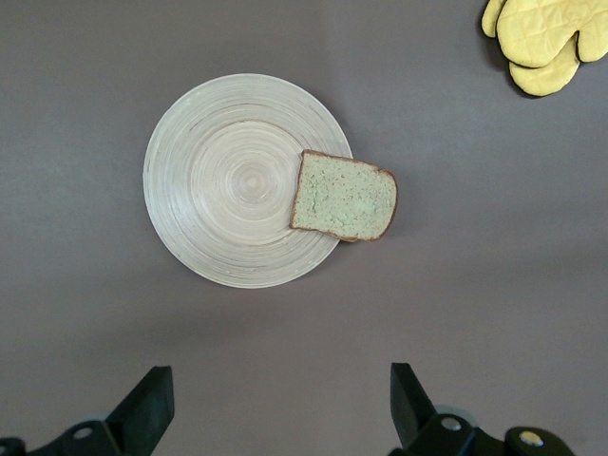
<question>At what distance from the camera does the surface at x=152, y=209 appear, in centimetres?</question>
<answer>~52.5 centimetres</answer>
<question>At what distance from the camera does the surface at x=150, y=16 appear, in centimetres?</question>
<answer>~53.0 centimetres</answer>
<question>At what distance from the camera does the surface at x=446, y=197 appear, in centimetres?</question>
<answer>~56.9 centimetres</answer>
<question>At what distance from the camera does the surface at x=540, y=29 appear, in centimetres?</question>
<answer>~51.1 centimetres</answer>
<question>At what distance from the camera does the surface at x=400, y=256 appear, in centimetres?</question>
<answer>~57.9 centimetres</answer>
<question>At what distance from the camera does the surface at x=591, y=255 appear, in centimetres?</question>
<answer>~57.9 centimetres</answer>
